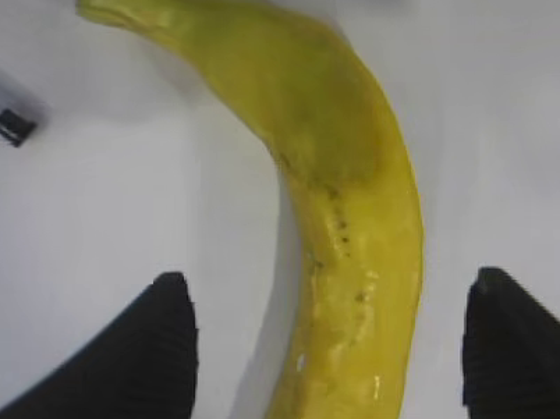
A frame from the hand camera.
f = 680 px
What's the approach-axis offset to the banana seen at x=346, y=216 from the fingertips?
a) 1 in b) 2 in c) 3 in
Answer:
b
